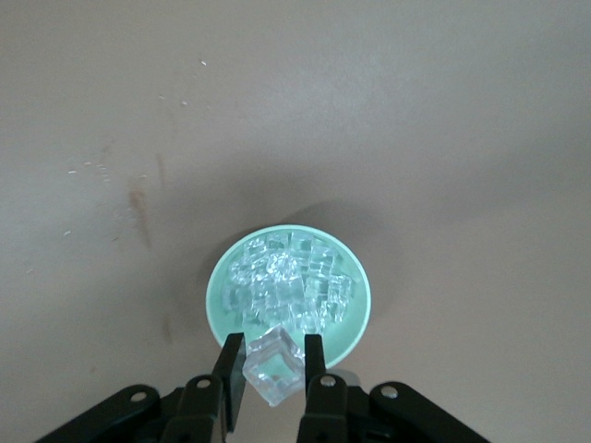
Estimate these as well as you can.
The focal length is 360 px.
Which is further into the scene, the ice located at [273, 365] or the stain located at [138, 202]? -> The stain is further away.
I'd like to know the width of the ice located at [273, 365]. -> I'd put it at 2.8 cm.
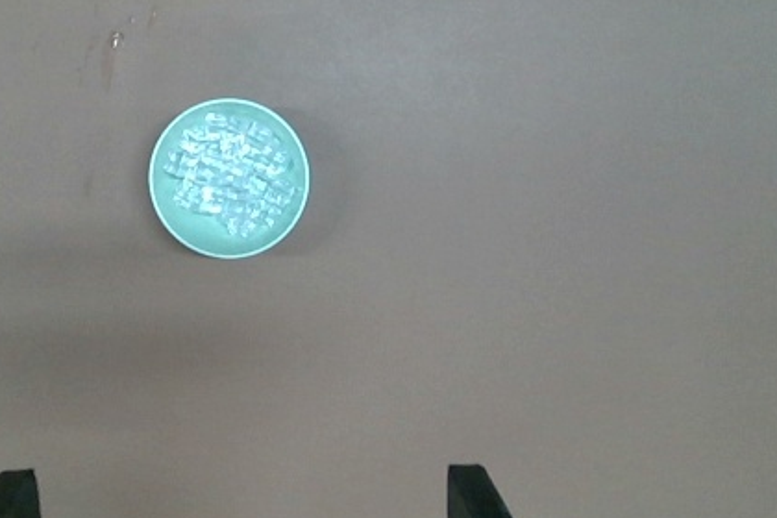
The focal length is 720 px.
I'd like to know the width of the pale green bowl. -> I'd put it at 13.8 cm.
